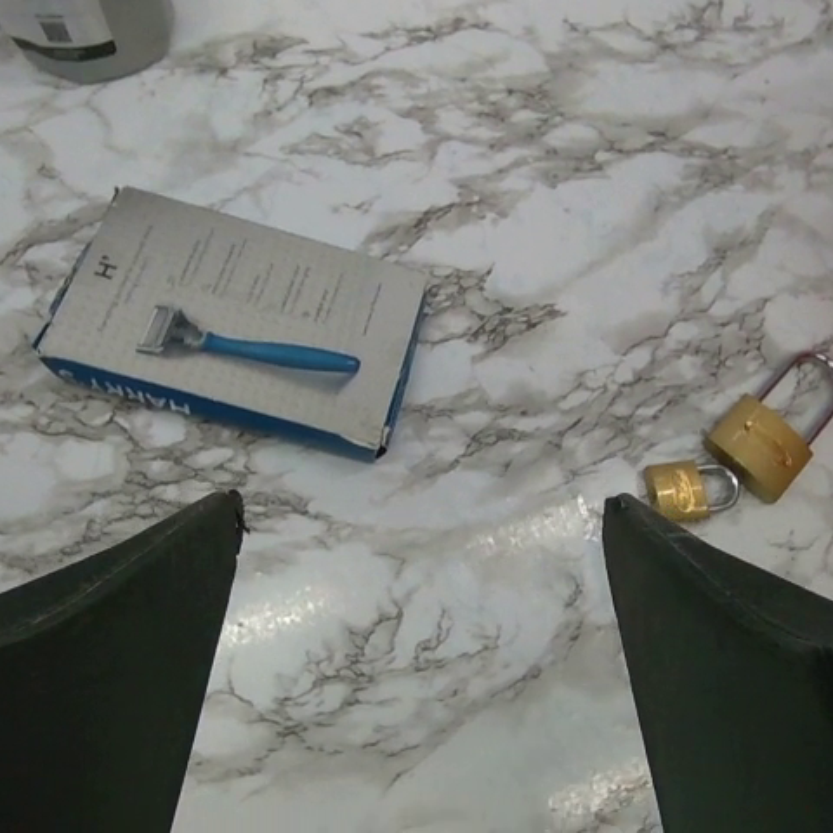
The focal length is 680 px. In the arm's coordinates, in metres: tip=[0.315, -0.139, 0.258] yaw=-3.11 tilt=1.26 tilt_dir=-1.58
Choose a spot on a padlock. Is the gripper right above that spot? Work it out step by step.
Padlock: at (750, 441)
Where the gripper would land: (372, 623)
Gap right in the image: about 0.226 m
Gap up in the image: about 0.108 m
Image right, in the arm's axes = (cos(yaw), sin(yaw)) = (cos(-3.11), sin(-3.11)) = (-1.000, -0.032)
Image up, in the arm's axes = (-sin(yaw), cos(yaw)) = (0.032, -1.000)
Move = gap right * image right + gap up * image up = 0.226 * (-1.000, -0.032) + 0.108 * (0.032, -1.000) = (-0.223, -0.115) m
New position = tip + move = (0.315, -0.139) + (-0.223, -0.115) = (0.092, -0.254) m
Distance to move = sqrt((-0.223)^2 + (-0.115)^2) = 0.251 m
Lined up (within 0.02 m)? 0.251 >= 0.02, so no
